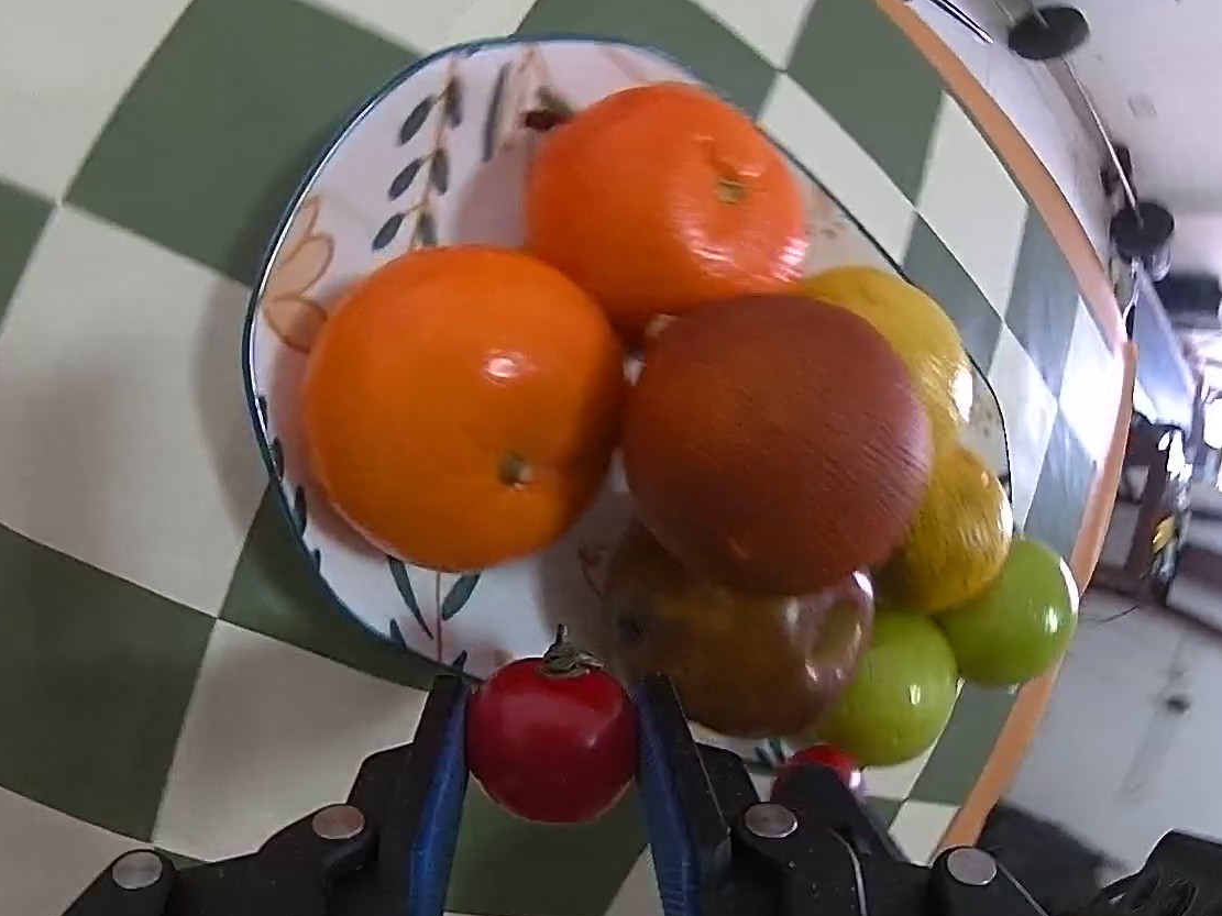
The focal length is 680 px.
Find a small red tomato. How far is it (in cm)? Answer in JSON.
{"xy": [553, 745], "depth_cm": 11.3}
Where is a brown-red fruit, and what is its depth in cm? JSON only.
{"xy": [773, 431], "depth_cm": 9.6}
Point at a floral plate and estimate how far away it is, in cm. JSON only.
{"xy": [366, 211], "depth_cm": 13.1}
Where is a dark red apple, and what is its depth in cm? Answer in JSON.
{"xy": [729, 651], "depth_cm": 13.9}
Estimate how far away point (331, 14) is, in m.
0.133
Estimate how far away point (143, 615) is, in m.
0.146
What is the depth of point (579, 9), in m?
0.157
